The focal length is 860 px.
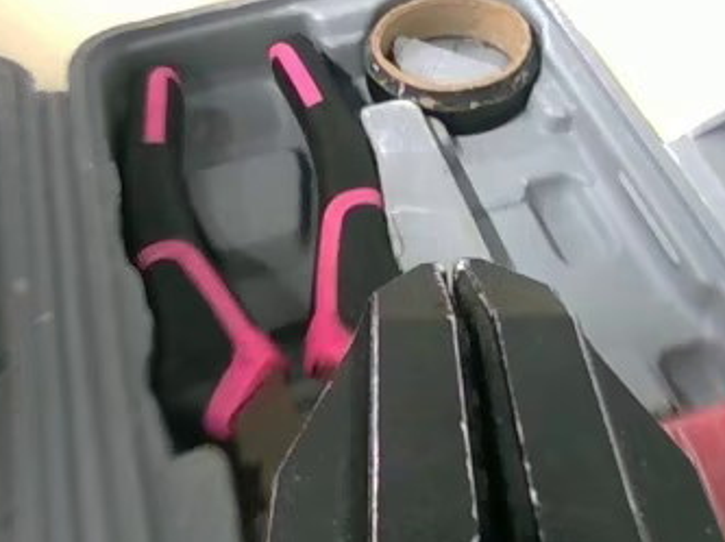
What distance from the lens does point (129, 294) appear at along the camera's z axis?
0.544 ft

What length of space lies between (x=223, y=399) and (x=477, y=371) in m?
0.085

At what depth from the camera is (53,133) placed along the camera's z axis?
189 mm

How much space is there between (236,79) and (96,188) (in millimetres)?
50

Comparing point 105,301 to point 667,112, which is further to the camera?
point 667,112

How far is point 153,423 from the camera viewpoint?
0.150m

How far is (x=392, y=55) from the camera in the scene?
0.700 feet

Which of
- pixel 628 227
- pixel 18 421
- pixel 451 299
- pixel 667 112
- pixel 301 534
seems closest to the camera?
pixel 301 534

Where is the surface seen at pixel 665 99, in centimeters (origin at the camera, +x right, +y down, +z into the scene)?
(7.6, -4.3, 21.3)

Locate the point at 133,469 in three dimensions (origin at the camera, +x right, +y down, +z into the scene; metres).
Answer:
(-0.038, 0.033, 0.144)

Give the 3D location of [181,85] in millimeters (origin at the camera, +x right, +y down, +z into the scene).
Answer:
(-43, -44, 204)

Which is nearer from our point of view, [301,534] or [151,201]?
[301,534]

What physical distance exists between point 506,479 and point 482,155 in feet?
0.446

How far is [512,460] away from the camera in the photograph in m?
0.063

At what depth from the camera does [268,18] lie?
0.211m

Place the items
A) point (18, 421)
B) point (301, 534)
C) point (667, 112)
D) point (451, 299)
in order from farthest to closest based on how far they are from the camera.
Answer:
point (667, 112)
point (18, 421)
point (451, 299)
point (301, 534)

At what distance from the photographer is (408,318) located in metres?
0.076

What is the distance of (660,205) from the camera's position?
0.584 ft

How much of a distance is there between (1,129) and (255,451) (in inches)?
3.92

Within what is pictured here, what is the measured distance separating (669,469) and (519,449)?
12 millimetres

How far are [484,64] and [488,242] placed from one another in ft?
0.181

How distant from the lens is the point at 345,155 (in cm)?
18.3
